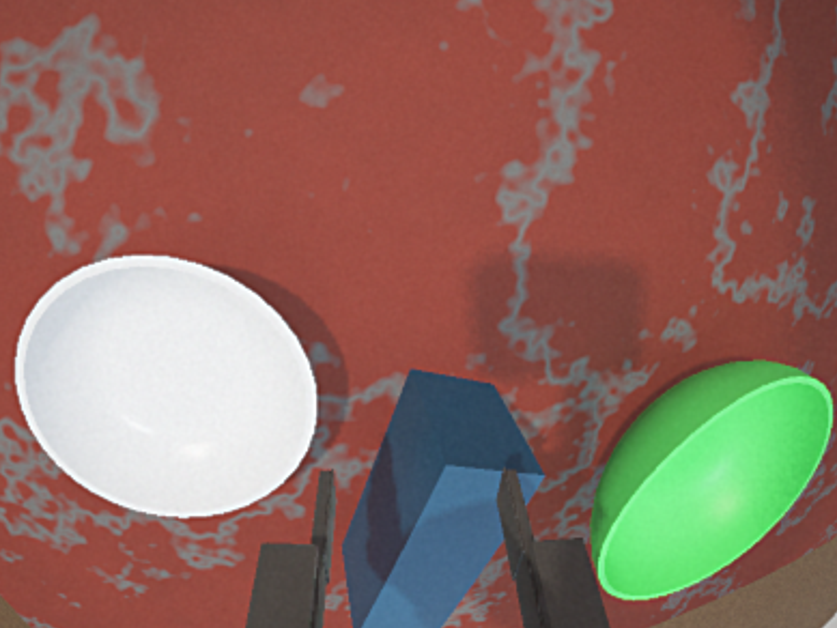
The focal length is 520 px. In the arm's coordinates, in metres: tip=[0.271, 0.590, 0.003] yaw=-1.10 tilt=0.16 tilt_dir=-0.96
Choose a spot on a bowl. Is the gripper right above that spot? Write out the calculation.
Bowl: pixel (164, 386)
Going straight down, the gripper lands at: (387, 379)
Offset right in the image ≈ -0.080 m
Offset up in the image ≈ 0.007 m
Image right, in the arm's axes = (cos(yaw), sin(yaw)) = (cos(-1.10), sin(-1.10)) = (0.454, -0.891)
Image up, in the arm's axes = (-sin(yaw), cos(yaw)) = (0.891, 0.454)
Move = offset right × image right + offset up × image up = -0.080 × (0.454, -0.891) + 0.007 × (0.891, 0.454) = (-0.030, 0.074) m
New position = tip + move = (0.271, 0.590) + (-0.030, 0.074) = (0.241, 0.664) m
Length of the move = √((-0.030)² + 0.074²) = 0.080 m
Lined up (within 0.02 m)? 0.080 ≥ 0.02, so no
